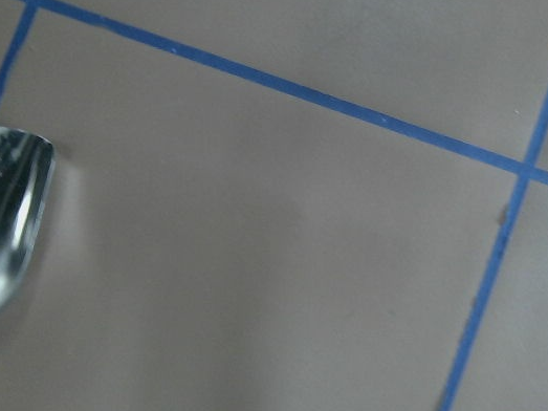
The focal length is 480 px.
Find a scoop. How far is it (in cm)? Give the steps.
Location: (15, 158)
Endpoints: (15, 130), (15, 293)
Size in pixels = 293 − 130 = 163 px
True size ≈ 11.8 cm
Depth = focal length × true size / size in pixels = 480 × 11.8 / 163 = 34.7 cm
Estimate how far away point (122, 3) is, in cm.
37.0
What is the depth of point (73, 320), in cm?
36.3
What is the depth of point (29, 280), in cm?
36.2
